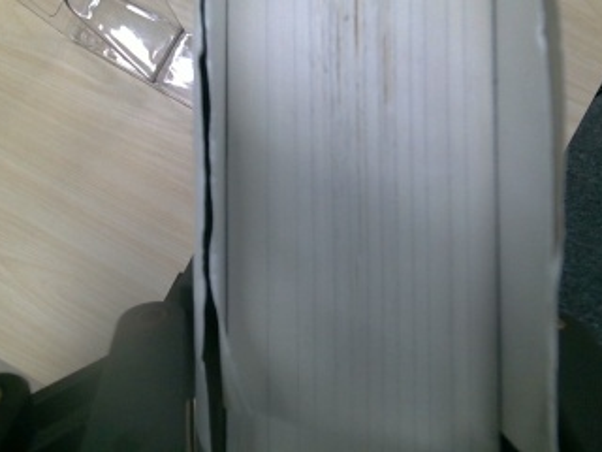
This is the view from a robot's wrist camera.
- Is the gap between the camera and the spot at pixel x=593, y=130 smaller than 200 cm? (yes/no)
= yes
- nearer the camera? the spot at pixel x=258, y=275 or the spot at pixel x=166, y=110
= spot at pixel x=258, y=275
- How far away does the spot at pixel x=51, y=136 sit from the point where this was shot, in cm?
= 30.5
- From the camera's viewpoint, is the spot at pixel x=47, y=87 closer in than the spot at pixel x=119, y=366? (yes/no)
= no
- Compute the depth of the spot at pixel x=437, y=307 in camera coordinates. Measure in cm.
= 6.7
